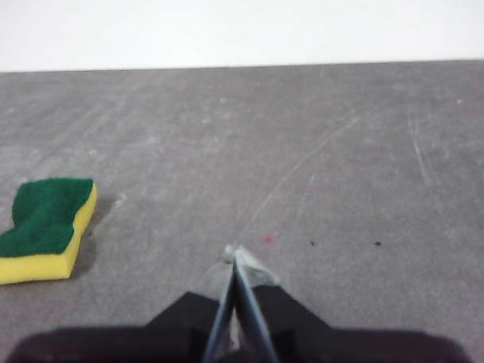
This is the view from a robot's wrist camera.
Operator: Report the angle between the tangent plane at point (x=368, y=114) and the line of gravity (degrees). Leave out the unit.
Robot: 90
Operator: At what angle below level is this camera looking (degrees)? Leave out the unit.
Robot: 33
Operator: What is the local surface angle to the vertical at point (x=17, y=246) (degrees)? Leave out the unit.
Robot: 86
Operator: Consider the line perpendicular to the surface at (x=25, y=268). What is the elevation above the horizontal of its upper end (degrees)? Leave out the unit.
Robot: 3
